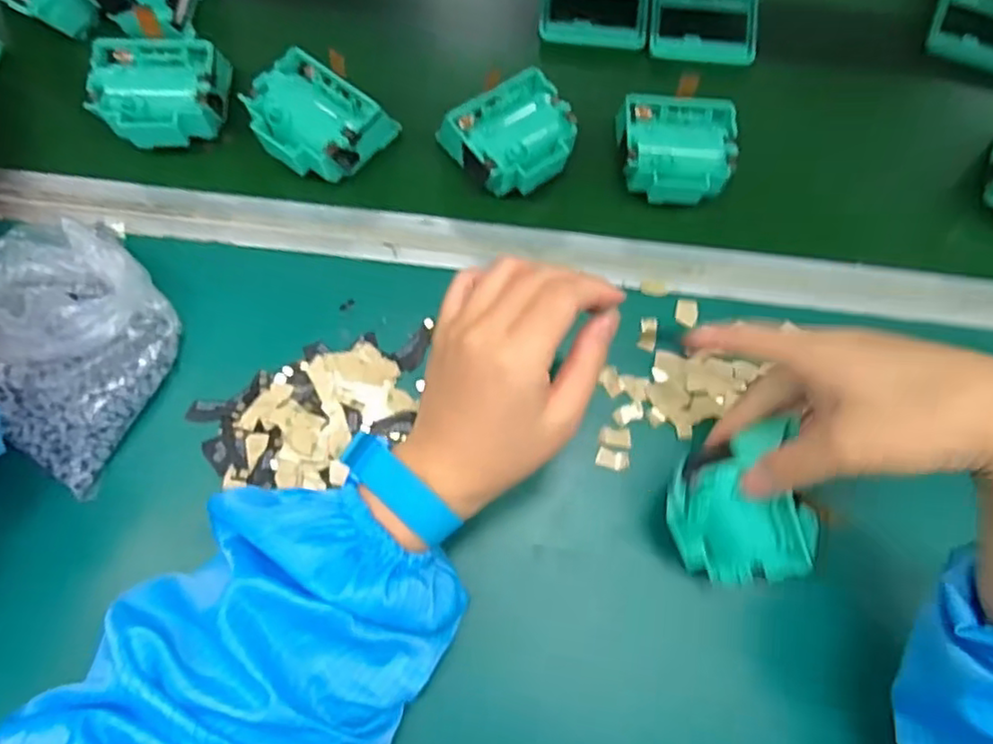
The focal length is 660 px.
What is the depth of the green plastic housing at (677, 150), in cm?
45.3
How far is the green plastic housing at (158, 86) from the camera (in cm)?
44.1
